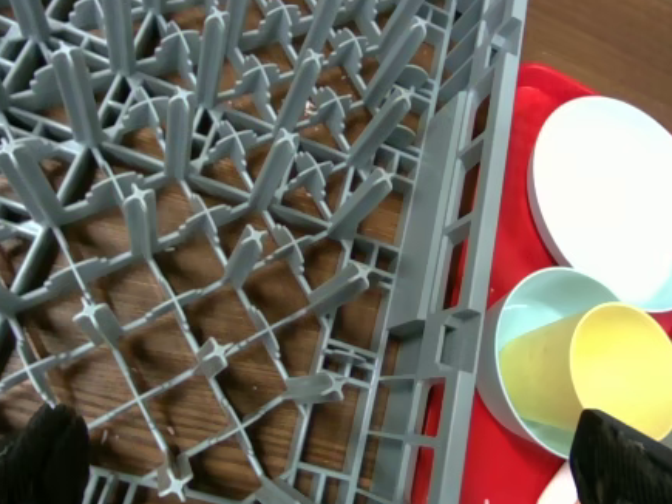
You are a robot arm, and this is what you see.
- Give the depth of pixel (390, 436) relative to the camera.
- 266 mm.
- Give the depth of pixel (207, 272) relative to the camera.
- 301 mm.
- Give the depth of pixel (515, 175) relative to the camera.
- 396 mm.
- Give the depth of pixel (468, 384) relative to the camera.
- 226 mm.
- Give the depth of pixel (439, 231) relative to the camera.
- 294 mm.
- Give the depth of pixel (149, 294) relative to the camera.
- 286 mm.
